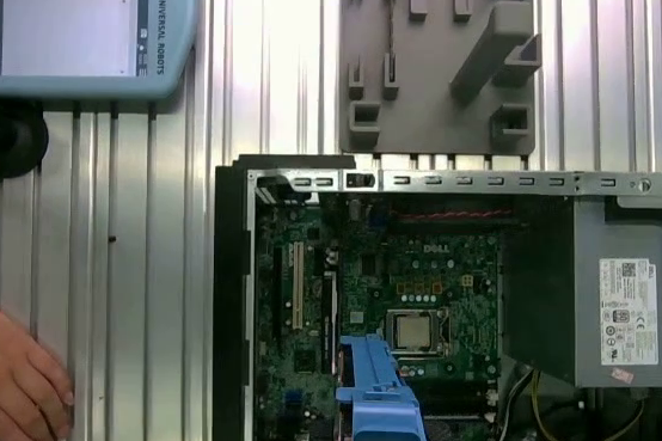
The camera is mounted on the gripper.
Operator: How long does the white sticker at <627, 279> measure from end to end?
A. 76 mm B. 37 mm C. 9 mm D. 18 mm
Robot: A
